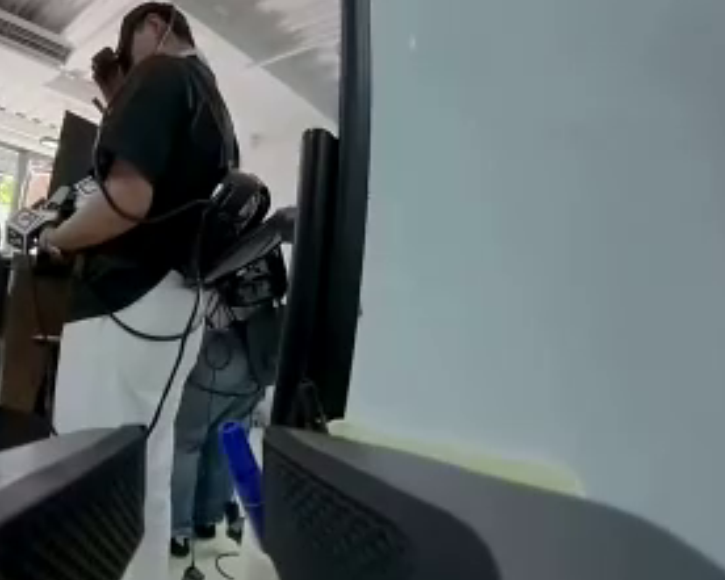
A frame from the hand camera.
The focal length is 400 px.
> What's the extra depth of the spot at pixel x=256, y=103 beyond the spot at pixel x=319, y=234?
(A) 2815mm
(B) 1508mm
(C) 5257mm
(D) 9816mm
A
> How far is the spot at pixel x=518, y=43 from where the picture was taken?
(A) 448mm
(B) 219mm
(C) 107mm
B
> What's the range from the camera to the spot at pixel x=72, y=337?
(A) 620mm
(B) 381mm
A
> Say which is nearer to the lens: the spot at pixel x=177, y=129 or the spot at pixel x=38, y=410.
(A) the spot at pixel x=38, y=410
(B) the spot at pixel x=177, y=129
B
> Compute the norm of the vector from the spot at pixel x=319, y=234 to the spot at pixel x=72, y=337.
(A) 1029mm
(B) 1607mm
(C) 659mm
C
